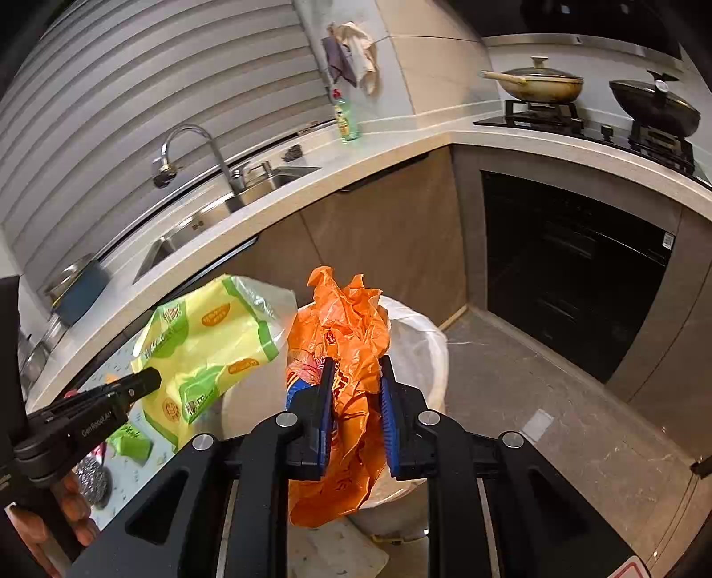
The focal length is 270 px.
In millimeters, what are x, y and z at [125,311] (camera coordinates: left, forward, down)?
(493, 434, 26)

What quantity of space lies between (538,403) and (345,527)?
0.806 m

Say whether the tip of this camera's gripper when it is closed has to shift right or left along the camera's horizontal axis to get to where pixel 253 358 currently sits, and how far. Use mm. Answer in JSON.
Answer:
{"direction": "left", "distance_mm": 72}

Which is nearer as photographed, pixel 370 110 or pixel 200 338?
pixel 200 338

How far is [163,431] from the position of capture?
0.163 meters

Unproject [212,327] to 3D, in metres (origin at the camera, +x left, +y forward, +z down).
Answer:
(0.106, 0.183, 0.021)

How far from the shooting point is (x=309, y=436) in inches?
2.89

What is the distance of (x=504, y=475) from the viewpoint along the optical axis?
55 millimetres

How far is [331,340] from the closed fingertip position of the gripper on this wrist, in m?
0.022

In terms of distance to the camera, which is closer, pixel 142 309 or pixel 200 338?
pixel 200 338

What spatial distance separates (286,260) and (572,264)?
29.63 inches

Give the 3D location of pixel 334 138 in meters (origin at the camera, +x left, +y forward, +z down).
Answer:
(0.099, 1.061, -0.701)

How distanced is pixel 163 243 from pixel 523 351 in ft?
4.617

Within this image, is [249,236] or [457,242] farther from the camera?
[457,242]

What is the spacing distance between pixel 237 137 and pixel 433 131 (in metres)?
0.755

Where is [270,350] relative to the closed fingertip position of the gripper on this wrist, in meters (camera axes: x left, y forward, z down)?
(0.059, 0.046, -0.002)

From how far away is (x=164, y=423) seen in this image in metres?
0.164

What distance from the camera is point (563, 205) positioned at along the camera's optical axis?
1.699ft

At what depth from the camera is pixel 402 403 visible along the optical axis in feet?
0.286

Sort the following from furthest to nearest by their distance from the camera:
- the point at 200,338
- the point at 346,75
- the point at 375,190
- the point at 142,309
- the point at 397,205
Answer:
the point at 346,75
the point at 397,205
the point at 375,190
the point at 142,309
the point at 200,338

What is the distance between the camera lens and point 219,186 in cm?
91.6

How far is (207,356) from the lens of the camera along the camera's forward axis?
0.590ft

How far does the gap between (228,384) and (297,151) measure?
39.80 inches

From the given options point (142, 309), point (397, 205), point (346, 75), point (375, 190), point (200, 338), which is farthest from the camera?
point (346, 75)

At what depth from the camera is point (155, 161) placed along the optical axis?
0.588 meters

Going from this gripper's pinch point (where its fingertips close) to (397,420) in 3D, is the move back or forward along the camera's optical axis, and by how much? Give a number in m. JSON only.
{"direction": "back", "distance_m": 0.050}

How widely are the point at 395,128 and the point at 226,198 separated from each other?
66.2cm
